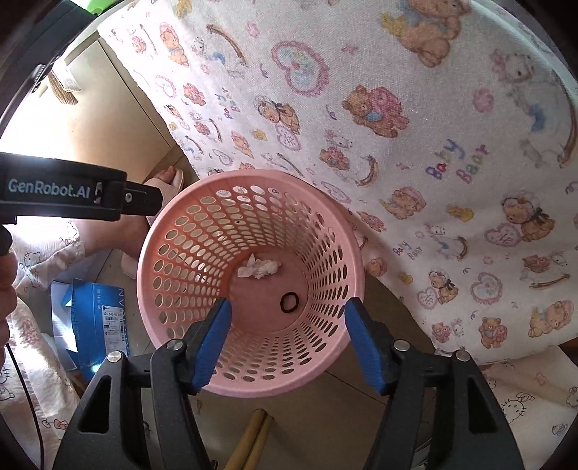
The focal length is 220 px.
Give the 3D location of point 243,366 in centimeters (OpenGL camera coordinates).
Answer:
(-5.4, -14.7, -23.3)

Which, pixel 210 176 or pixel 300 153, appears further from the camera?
pixel 210 176

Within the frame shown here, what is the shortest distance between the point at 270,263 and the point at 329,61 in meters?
0.365

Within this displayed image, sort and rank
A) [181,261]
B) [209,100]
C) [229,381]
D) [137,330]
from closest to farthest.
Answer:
[209,100] < [229,381] < [181,261] < [137,330]

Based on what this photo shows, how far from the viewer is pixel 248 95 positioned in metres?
0.129

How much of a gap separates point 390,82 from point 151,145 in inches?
19.67

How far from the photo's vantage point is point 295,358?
0.753 feet

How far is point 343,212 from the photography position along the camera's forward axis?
233 mm

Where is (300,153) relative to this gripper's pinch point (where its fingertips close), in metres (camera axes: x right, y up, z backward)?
(0.008, 0.108, -0.037)

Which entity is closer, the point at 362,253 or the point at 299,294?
the point at 362,253

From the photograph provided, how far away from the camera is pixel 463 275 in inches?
5.89

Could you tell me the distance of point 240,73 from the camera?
109mm

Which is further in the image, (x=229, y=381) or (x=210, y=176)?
(x=210, y=176)

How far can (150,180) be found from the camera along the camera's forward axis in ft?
1.375

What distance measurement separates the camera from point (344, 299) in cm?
21.9

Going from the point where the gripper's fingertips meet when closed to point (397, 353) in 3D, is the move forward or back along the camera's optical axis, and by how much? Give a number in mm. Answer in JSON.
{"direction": "back", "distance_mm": 62}

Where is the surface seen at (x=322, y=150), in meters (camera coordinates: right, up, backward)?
(0.024, 0.066, -0.146)

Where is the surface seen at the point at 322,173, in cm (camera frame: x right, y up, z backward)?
(2.8, 5.9, -17.8)

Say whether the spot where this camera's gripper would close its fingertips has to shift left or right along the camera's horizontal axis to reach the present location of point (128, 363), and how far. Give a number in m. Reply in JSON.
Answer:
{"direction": "left", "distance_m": 0.063}

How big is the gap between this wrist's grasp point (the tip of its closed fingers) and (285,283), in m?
0.286

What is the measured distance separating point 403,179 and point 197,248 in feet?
0.925

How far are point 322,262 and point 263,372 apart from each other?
0.166m

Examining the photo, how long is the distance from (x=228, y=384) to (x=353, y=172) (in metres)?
0.219

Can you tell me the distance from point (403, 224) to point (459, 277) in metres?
0.077

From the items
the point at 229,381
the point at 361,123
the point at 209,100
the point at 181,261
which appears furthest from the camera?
the point at 181,261

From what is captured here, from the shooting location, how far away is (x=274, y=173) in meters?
0.231

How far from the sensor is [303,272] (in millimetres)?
417
